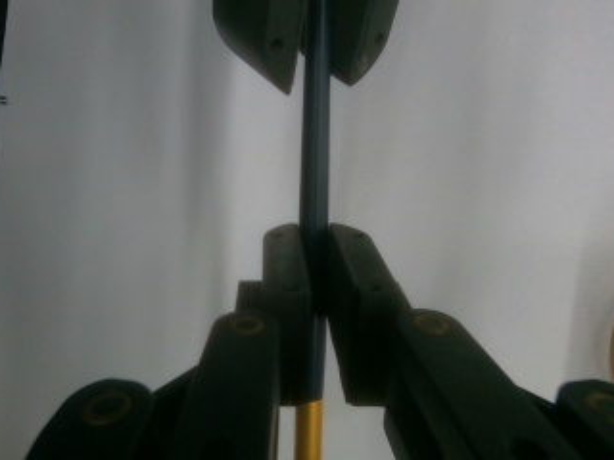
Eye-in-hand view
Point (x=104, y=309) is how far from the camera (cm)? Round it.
15 cm
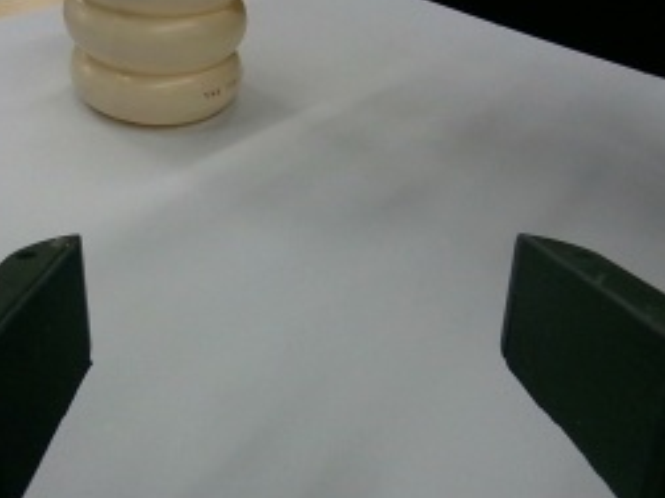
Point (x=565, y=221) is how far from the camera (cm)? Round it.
32 cm
